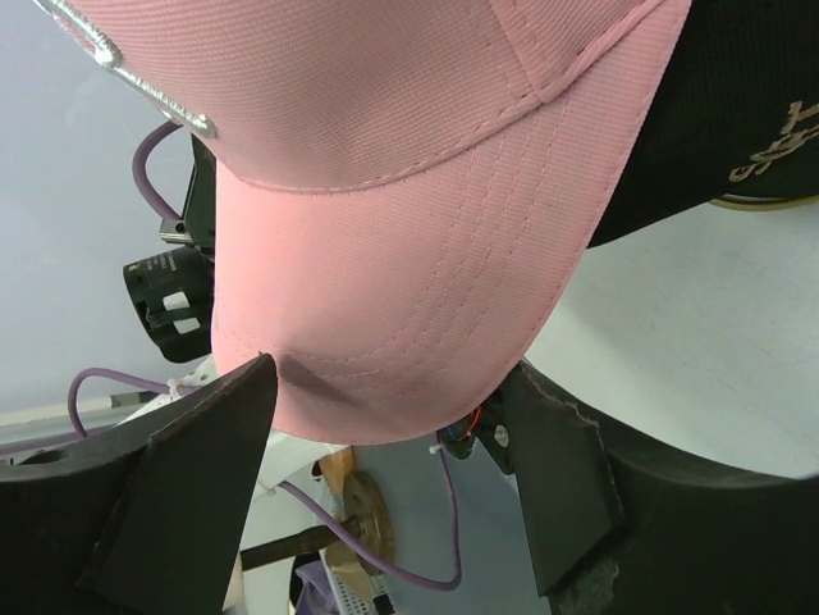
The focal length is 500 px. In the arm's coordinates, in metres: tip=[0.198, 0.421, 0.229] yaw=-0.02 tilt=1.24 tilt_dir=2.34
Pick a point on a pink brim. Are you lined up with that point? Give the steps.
Pink brim: at (397, 297)
Spot straight below the gripper: (388, 370)
Offset right in the image ≈ 0.021 m
Offset up in the image ≈ 0.024 m
Image right, in the arm's axes = (cos(yaw), sin(yaw)) = (cos(-0.02), sin(-0.02)) = (1.000, -0.020)
Image up, in the arm's axes = (-sin(yaw), cos(yaw)) = (0.020, 1.000)
Move = offset right × image right + offset up × image up = 0.021 × (1.000, -0.020) + 0.024 × (0.020, 1.000) = (0.021, 0.024) m
New position = tip + move = (0.198, 0.421) + (0.021, 0.024) = (0.219, 0.445) m
Length of the move = √(0.021² + 0.024²) = 0.032 m
Lined up (within 0.02 m)? 0.032 ≥ 0.02, so no
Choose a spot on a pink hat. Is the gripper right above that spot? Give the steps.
Pink hat: at (422, 154)
Spot straight below the gripper: (388, 370)
Offset right in the image ≈ 0.039 m
Offset up in the image ≈ 0.056 m
Image right, in the arm's axes = (cos(yaw), sin(yaw)) = (cos(-0.02), sin(-0.02)) = (1.000, -0.020)
Image up, in the arm's axes = (-sin(yaw), cos(yaw)) = (0.020, 1.000)
Move = offset right × image right + offset up × image up = 0.039 × (1.000, -0.020) + 0.056 × (0.020, 1.000) = (0.040, 0.055) m
New position = tip + move = (0.198, 0.421) + (0.040, 0.055) = (0.238, 0.476) m
Length of the move = √(0.040² + 0.055²) = 0.068 m
Lined up (within 0.02 m)? 0.068 ≥ 0.02, so no
